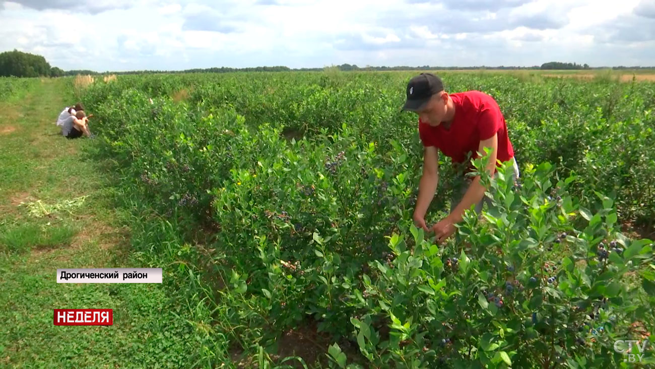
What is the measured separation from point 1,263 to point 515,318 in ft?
15.0

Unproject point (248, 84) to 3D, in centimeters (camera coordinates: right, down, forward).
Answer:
(-296, -376, 1527)

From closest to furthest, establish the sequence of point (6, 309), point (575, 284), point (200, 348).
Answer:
point (575, 284) → point (200, 348) → point (6, 309)

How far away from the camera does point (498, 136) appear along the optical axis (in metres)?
2.59

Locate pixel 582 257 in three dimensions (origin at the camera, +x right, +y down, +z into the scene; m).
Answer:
(0.85, 0.24, 1.35)

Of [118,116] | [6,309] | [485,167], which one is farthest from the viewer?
[118,116]

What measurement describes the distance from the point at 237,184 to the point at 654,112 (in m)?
6.71

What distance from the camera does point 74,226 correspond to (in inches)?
185

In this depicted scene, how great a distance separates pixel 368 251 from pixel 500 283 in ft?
3.63

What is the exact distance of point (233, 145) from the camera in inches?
161

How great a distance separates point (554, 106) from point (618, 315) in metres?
6.66

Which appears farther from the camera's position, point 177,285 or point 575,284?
point 177,285

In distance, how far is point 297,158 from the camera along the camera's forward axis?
307 centimetres

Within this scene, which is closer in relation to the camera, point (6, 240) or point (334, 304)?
point (334, 304)

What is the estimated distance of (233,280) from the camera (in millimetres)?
2273

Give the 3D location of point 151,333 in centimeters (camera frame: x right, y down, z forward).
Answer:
(-130, 110, 300)

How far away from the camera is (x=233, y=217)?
301cm

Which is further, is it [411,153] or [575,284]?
[411,153]

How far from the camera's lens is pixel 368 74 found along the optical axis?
2494 cm

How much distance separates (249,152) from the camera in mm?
4035

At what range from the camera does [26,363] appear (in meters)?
2.73

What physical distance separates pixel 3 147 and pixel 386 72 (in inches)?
960

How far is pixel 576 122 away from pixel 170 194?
491 centimetres
